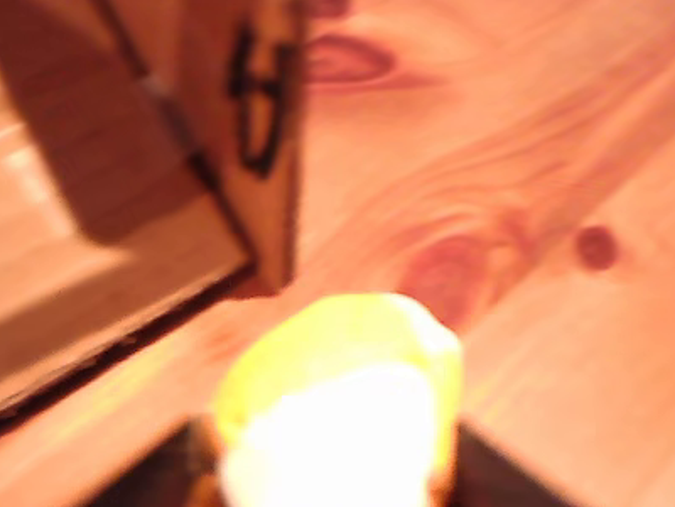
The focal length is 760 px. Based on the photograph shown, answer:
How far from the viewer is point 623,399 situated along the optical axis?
0.163 metres

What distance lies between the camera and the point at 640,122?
0.213 m

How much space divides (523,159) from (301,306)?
74 mm

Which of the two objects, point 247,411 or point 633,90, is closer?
point 247,411

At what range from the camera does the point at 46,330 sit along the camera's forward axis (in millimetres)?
145

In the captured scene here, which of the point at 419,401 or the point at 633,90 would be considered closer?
the point at 419,401

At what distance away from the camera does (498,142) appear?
204 millimetres

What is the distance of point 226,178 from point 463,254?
0.059 metres

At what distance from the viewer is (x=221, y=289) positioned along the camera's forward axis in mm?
168

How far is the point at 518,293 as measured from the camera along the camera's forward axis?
176 mm

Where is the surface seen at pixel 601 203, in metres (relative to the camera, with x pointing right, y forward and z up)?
(0.065, 0.195, 0.012)

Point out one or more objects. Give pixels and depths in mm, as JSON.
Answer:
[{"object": "footbag", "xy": [331, 462], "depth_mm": 95}]

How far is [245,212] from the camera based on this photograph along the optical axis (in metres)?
0.159

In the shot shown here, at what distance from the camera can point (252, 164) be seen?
0.145m

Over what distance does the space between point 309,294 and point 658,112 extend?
0.377 feet

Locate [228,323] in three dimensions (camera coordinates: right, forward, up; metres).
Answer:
(-0.024, 0.163, -0.015)

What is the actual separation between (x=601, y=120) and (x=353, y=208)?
76 millimetres
